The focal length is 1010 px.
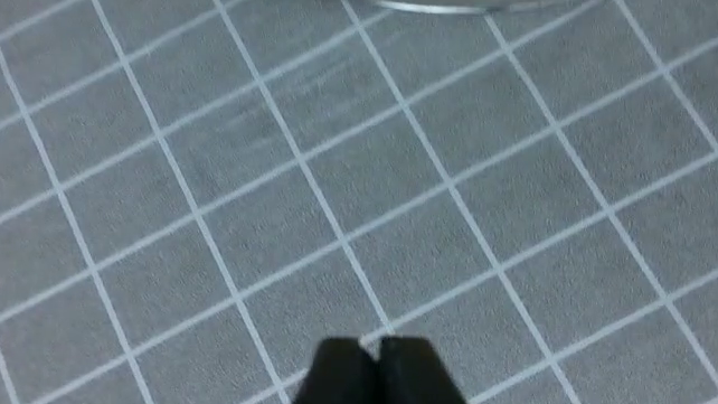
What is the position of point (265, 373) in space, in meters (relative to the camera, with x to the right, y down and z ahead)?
(-0.034, 0.062, 0.370)

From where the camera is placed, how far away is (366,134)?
0.393m

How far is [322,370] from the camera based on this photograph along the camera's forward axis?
106mm

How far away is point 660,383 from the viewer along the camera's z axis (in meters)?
0.355

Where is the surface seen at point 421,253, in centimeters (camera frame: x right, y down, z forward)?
(2.3, 1.9, 37.8)

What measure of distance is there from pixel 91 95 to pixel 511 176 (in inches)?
6.79

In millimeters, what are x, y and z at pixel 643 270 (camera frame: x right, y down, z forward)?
(103, 25, 367)

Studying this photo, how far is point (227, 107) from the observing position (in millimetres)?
402

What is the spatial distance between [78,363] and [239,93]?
12.0cm

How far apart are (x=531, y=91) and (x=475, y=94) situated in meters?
0.021

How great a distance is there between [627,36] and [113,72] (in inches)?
8.13

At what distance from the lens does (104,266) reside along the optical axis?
0.389 meters

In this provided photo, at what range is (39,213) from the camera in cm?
39.8

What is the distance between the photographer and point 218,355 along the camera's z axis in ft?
1.227

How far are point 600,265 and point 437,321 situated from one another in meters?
0.062

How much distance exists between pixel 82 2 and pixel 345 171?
0.137m

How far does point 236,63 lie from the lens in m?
0.406

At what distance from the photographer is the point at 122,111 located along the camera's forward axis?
1.334ft
